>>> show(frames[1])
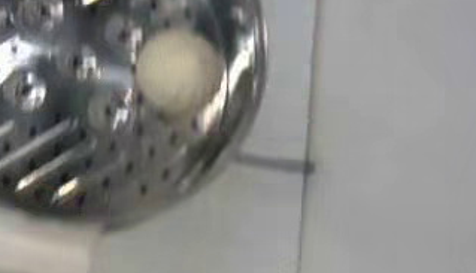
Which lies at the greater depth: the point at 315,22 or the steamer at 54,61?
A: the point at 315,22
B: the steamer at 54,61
A: the point at 315,22
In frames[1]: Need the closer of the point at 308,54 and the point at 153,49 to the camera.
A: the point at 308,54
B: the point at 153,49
B: the point at 153,49
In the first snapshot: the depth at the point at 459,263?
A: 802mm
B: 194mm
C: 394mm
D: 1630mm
C: 394mm
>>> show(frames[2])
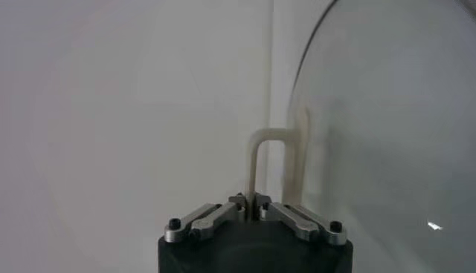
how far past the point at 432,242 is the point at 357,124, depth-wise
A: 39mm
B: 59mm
B: 59mm
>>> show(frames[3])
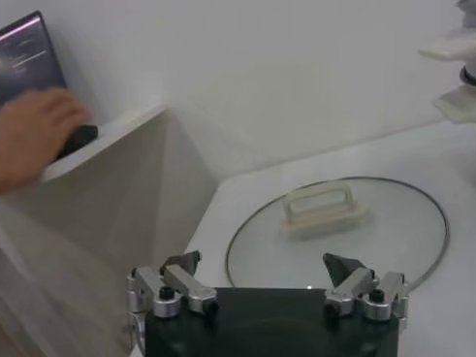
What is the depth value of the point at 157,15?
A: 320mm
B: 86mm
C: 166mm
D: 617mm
D: 617mm
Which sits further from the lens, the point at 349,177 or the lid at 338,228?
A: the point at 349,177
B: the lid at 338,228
A: the point at 349,177
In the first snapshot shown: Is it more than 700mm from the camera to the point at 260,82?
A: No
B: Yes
A: No
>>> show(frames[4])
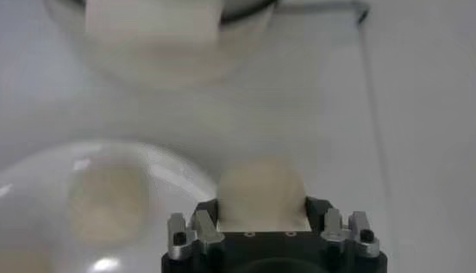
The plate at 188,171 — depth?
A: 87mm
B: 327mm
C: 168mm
B: 327mm
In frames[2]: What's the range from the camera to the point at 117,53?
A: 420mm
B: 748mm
A: 420mm
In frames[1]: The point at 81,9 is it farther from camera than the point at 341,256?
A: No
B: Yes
A: No
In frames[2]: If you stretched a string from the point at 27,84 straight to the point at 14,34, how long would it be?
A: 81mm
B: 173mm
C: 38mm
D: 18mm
A: 81mm
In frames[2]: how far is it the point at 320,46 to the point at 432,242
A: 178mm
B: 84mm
A: 178mm
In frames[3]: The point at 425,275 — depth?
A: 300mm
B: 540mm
A: 300mm
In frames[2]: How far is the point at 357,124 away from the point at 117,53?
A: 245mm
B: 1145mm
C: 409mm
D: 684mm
C: 409mm
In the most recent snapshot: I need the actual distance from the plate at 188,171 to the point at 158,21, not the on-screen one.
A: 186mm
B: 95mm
A: 186mm
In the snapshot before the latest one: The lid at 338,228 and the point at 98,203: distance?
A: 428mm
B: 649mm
B: 649mm
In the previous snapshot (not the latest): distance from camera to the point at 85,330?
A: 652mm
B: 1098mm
B: 1098mm
